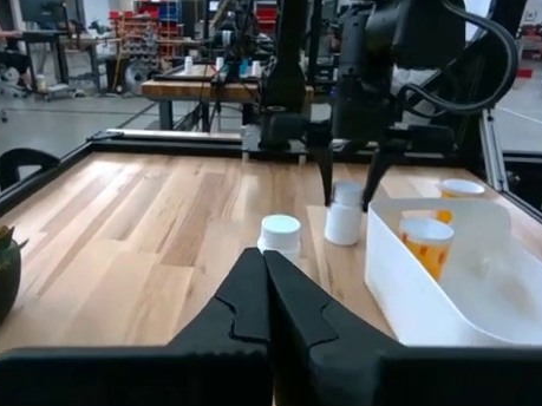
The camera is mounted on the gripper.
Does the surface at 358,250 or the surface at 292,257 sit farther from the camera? the surface at 358,250
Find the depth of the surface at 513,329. 14 in
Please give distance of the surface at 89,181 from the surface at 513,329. 23 in
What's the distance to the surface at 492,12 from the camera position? 26 in
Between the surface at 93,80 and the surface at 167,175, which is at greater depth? the surface at 93,80
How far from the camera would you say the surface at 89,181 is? 24 in
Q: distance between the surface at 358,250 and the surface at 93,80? 202 in
